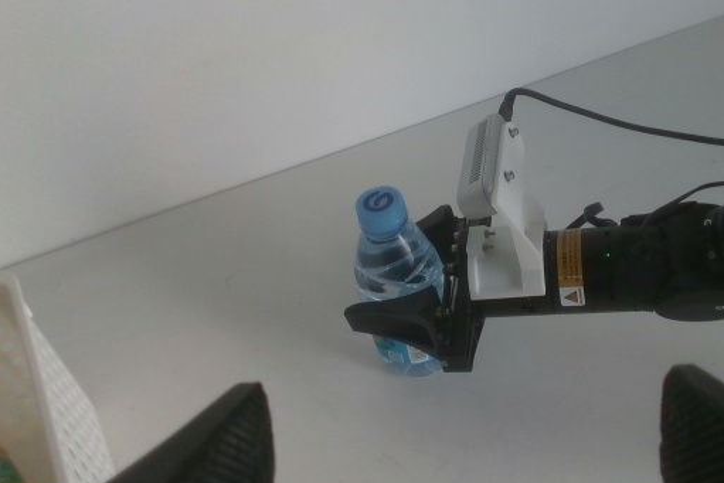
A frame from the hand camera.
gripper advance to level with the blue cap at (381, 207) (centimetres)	28.2
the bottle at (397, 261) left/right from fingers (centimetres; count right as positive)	-3.9
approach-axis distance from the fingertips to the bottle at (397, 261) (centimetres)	28.5
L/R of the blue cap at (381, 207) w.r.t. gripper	left
